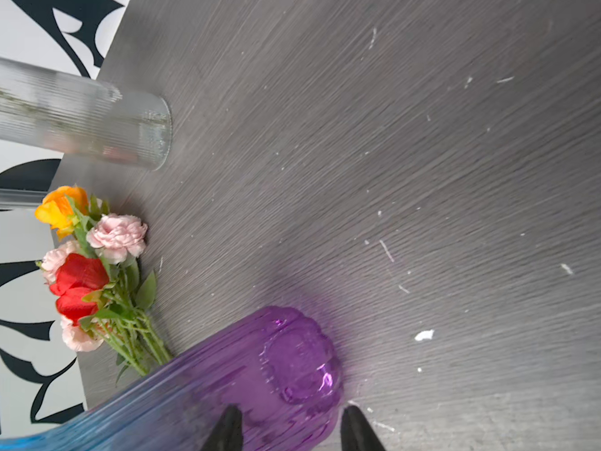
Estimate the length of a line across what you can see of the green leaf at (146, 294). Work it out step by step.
Real size ≈ 4.8 cm
Edges: (140, 307), (155, 276)
Size in pixels = √((155 − 140)² + (307 − 276)²) = 34 px
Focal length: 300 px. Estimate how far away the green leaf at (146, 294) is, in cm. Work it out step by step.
Depth = focal length × real size ÷ size in pixels = 300 × 4.8 ÷ 34 = 42.4 cm
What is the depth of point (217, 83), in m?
0.309
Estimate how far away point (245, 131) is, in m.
0.288
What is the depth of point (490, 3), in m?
0.164
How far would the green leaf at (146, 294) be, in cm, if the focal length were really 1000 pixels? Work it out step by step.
Depth = focal length × real size ÷ size in pixels = 1000 × 4.8 ÷ 34 = 141.2 cm
